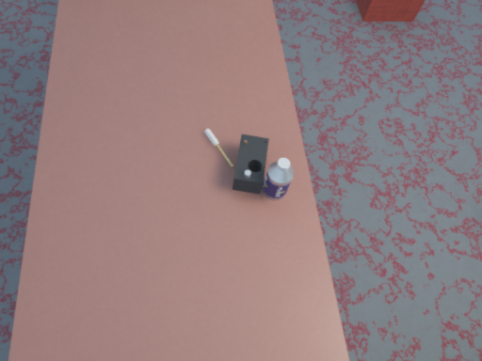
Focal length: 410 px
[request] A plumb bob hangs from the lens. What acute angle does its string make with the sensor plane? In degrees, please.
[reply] 61°
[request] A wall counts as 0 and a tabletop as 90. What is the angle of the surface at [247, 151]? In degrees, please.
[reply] 90°
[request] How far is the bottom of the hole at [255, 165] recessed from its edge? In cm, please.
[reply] 3.8 centimeters
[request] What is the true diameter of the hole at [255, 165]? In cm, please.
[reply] 3.8 centimeters
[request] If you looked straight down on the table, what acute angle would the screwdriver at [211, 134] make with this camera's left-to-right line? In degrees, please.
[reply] 57°
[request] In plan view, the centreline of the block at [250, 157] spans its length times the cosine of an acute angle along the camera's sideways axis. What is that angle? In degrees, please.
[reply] 82°
